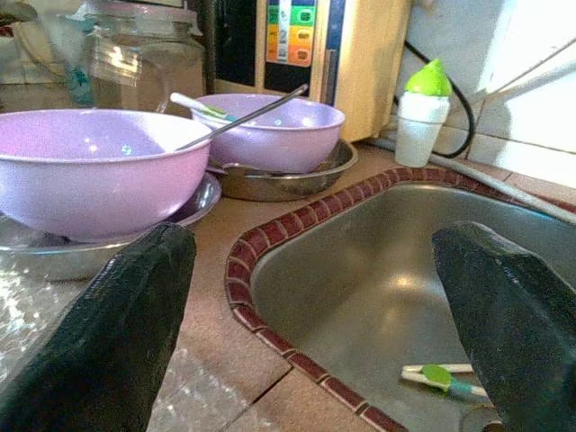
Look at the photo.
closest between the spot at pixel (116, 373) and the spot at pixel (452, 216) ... spot at pixel (116, 373)
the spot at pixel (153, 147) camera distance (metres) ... 0.28
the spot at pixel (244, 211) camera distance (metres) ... 0.28
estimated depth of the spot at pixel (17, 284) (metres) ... 0.18
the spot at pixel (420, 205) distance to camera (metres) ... 0.40
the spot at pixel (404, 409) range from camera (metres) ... 0.31
